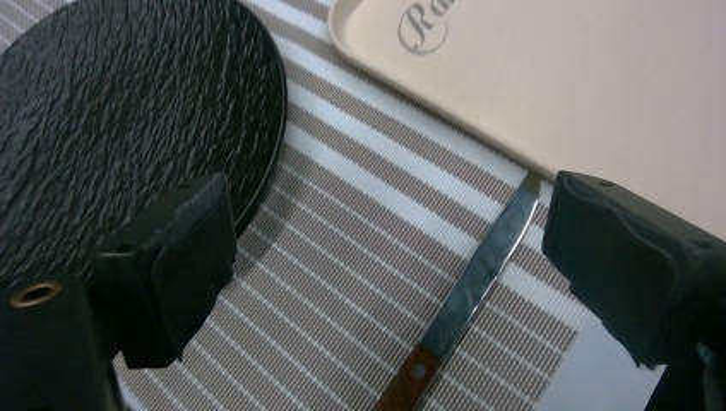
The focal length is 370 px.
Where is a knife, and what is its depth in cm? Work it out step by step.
Position in the image: (404, 391)
Edges: (452, 289), (478, 306)
Size in pixels = √((478 - 452)² + (306 - 289)²) = 31 px
Actual size ≈ 1.4 cm
Depth = focal length × actual size / size in pixels = 370 × 1.4 / 31 = 16.7 cm
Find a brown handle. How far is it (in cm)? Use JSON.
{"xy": [416, 372], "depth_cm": 16.5}
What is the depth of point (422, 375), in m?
0.164
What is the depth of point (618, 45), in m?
0.197
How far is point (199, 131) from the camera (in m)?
0.210
